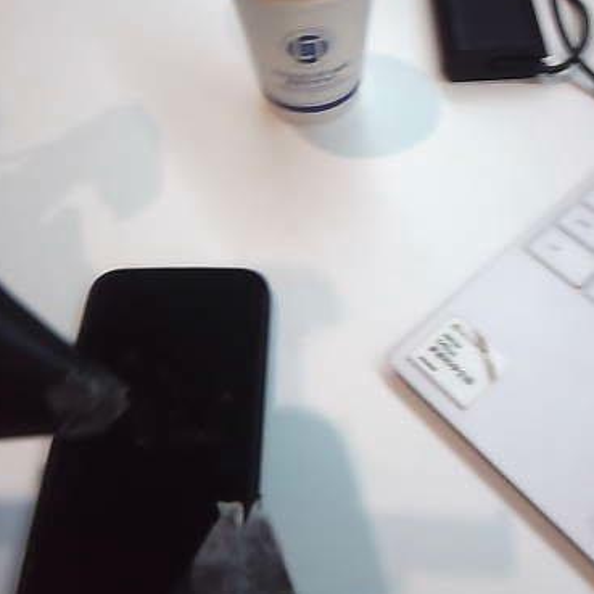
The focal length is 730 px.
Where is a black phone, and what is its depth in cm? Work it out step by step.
Position in the image: (124, 515)
Opposite edges: (85, 439), (258, 478)
Apparent size = √((258 - 85)² + (478 - 439)²) = 177 px
Actual size ≈ 6.9 cm
Distance from the camera = focal length × actual size / apparent size = 730 × 6.9 / 177 = 28.5 cm
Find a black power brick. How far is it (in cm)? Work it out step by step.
Position in the image: (493, 41)
Opposite edges: (437, 19), (531, 5)
Apparent size = √((531 - 437)² + (19 - 5)²) = 95 px
Actual size ≈ 4.9 cm
Distance from the camera = focal length × actual size / apparent size = 730 × 4.9 / 95 = 37.7 cm
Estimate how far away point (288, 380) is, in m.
0.30
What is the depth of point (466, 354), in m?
0.29
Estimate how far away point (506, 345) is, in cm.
29.5
